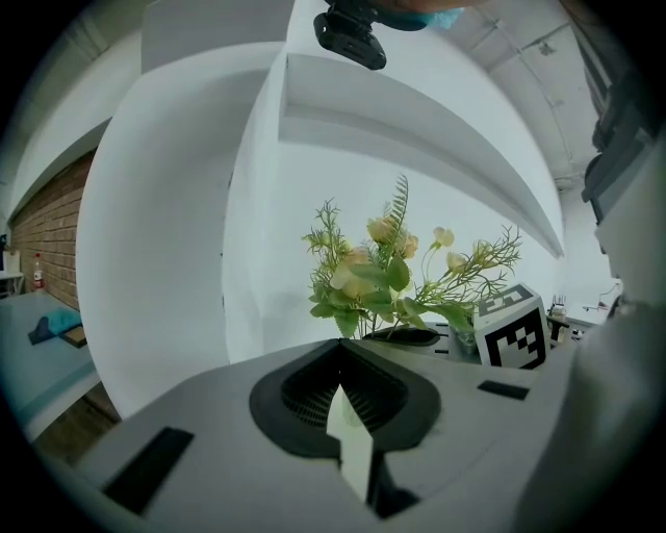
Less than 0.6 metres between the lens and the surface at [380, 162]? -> yep
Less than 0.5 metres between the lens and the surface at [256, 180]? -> yep
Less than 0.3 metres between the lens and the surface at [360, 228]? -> nope
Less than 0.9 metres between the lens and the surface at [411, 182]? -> yep
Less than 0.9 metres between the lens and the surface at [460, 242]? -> yep
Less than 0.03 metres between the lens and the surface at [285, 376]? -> nope
